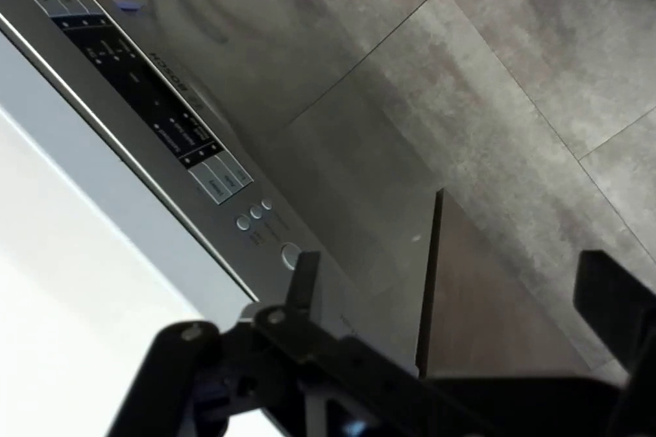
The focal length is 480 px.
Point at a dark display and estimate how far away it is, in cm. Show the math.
Location: (89, 30)
Opposite edges: (77, 15), (206, 158)
Apparent size = sqrt((206 - 77)**2 + (158 - 15)**2) = 193 px
Physical size ~ 12.1 cm
Depth = focal length * physical size / apparent size = 480 * 12.1 / 193 = 30.1 cm
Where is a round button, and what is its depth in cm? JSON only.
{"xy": [242, 222], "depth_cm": 31.6}
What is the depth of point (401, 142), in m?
1.08
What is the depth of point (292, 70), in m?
1.08
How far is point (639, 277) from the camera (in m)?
1.05
